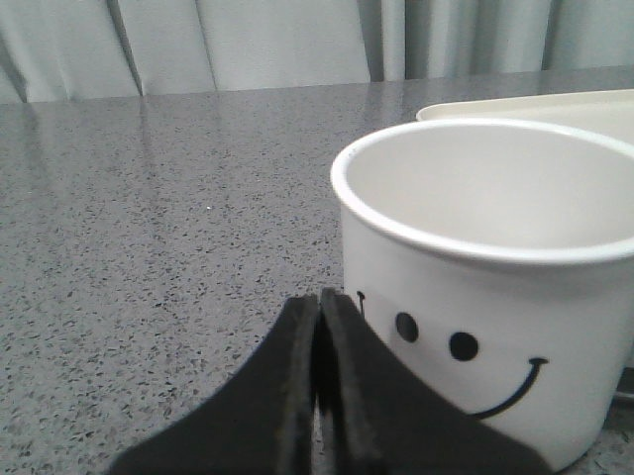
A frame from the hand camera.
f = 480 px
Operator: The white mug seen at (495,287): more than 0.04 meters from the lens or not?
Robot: Yes
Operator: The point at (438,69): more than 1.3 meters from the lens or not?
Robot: No
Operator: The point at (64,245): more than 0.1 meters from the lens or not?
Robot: Yes
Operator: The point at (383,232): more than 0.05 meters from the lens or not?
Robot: Yes
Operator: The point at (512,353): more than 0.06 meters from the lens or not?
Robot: Yes
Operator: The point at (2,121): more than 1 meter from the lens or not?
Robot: No
